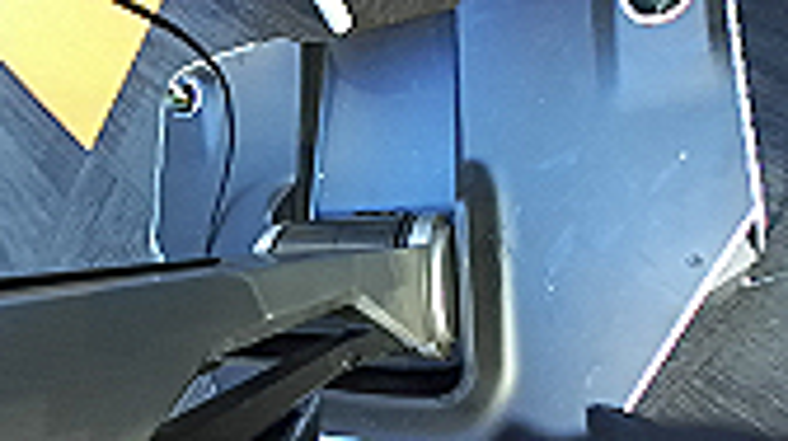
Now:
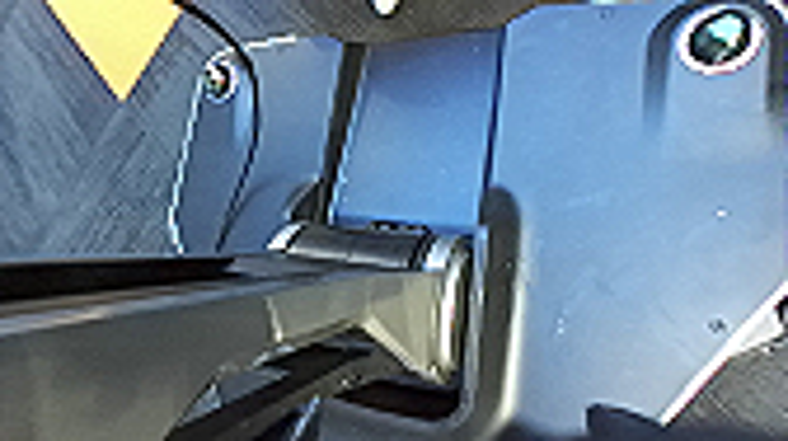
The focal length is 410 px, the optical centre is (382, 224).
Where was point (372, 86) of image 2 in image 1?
[337, 83]
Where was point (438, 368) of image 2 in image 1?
[437, 343]
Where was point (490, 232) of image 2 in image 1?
[468, 205]
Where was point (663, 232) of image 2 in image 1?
[632, 180]
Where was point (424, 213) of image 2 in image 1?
[403, 198]
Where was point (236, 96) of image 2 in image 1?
[203, 109]
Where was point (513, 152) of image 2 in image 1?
[480, 125]
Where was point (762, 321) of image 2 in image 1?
[736, 250]
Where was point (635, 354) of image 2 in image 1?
[622, 300]
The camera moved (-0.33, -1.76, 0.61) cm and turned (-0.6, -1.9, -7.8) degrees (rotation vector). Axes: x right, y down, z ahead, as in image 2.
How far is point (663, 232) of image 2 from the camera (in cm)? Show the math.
Match in image 1: (632, 180)
Lens distortion: small
Corrected for the turn = (632, 180) rotated by (0.6, 1.9, 7.8) degrees = (655, 211)
Disparity in y = 211 - 232 = -21 px
Pixels from centre = 211 - 224 = -13 px
Depth = (focal length · move down - pixels from centre · move ahead) / disparity = (410 · (-1.76) - (-13) · 0.61) / (-21) = (-721.6 - (-7.93)) / (-21) = -713.67 / (-21) = 34.0 cm
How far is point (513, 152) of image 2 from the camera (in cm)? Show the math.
Match in image 1: (480, 125)
Lens distortion: small
Corrected for the turn = (480, 125) rotated by (0.6, 1.9, 7.8) degrees = (508, 135)
Disparity in y = 135 - 152 = -17 px
Pixels from centre = 135 - 224 = -89 px
Depth = (focal length · move down - pixels from centre · move ahead) / disparity = (410 · (-1.76) - (-89) · 0.61) / (-17) = (-721.6 - (-54.29)) / (-17) = -667.31 / (-17) = 39.3 cm
